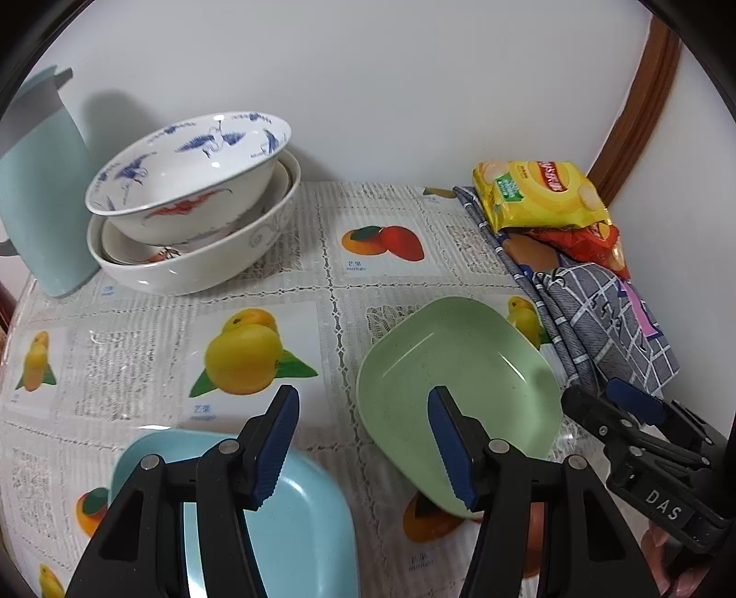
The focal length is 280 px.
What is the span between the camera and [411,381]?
0.649ft

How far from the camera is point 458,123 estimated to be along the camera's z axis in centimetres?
29.8

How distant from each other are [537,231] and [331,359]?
0.318 m

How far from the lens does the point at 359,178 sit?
0.343m

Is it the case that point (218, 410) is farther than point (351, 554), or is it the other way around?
point (218, 410)

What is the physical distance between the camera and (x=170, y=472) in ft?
0.202

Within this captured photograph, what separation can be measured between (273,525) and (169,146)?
13.26 inches

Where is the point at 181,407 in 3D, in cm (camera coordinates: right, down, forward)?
(-12.1, 5.8, 15.4)

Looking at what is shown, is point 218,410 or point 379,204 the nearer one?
point 218,410

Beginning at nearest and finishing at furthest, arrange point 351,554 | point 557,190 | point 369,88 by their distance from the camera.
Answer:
point 351,554 < point 369,88 < point 557,190

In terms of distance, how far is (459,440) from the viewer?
3.15 inches

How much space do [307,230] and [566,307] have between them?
0.263m

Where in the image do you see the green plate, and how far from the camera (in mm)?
[460, 391], 201 mm

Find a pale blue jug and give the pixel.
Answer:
(42, 207)

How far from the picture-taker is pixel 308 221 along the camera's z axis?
27.4 centimetres

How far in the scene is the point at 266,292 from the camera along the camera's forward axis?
0.703 ft

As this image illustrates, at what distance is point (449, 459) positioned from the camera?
84 millimetres

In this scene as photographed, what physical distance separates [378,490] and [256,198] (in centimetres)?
22.2

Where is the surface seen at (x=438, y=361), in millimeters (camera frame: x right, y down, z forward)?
(57, 32, 209)

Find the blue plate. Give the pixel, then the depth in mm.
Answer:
[295,520], 127 mm
